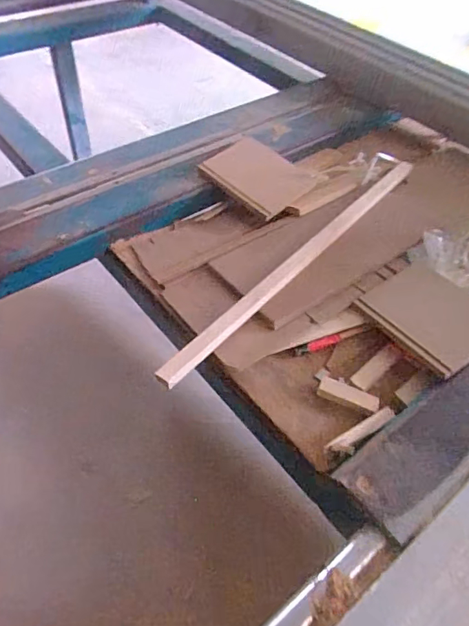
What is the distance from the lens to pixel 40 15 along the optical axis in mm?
1075

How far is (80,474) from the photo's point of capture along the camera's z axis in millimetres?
1242

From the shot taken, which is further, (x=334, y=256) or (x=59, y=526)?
(x=59, y=526)

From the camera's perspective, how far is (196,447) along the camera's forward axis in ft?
4.069

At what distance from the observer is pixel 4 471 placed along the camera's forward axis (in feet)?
4.095

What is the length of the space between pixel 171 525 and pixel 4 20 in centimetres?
120.4

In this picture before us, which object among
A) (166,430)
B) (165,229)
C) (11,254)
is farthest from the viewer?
(166,430)

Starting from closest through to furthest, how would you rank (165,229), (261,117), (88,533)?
1. (165,229)
2. (261,117)
3. (88,533)

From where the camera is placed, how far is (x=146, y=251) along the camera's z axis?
0.581 m

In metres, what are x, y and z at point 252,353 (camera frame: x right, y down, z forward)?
(0.018, 0.040, 0.473)

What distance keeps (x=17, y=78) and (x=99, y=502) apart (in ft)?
3.358

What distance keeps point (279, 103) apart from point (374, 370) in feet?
1.669

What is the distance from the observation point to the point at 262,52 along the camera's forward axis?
3.179 ft

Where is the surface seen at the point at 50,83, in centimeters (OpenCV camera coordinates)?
(-42.1, -52.5, 109.9)

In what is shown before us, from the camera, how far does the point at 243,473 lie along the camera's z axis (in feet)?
3.902

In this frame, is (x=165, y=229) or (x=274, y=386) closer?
(x=274, y=386)

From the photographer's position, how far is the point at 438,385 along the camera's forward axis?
0.444 metres

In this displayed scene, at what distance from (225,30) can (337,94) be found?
0.375 m

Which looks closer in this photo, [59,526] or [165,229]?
[165,229]

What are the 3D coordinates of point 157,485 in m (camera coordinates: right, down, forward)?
(-0.195, 0.437, 1.213)

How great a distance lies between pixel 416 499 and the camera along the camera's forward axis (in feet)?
1.200

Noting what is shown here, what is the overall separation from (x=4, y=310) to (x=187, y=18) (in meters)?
1.001

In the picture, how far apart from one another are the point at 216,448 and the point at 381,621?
3.077 feet
